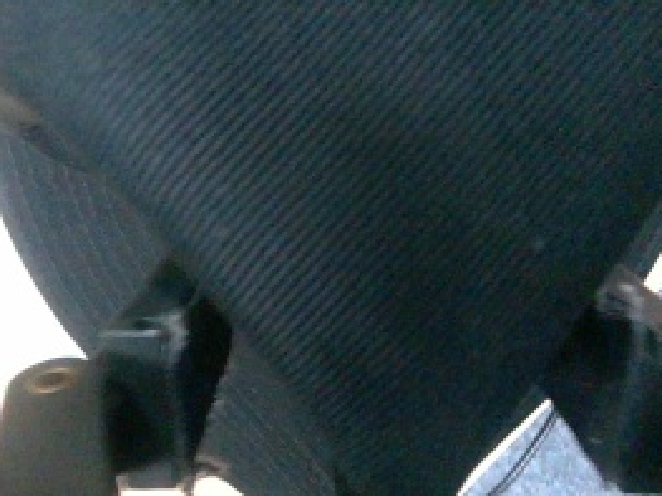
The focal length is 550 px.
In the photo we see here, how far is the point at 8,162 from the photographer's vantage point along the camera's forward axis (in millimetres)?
181

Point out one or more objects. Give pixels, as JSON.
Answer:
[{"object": "hat", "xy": [383, 202]}]

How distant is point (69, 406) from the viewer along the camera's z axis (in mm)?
63

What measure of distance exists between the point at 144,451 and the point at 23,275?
5.69 inches

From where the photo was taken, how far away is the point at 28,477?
5.4cm

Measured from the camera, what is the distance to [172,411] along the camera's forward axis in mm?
72

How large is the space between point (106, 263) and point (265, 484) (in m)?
0.097

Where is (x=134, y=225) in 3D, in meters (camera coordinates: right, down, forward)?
(-0.064, -0.007, 0.176)

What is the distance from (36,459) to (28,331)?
157mm

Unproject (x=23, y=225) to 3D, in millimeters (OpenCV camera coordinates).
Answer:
(-106, -8, 186)

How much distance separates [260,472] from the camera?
19.6 centimetres

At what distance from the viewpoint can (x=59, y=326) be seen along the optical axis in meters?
0.193

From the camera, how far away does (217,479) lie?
200 millimetres

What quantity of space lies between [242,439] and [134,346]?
0.443ft

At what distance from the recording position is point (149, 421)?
7.3 cm
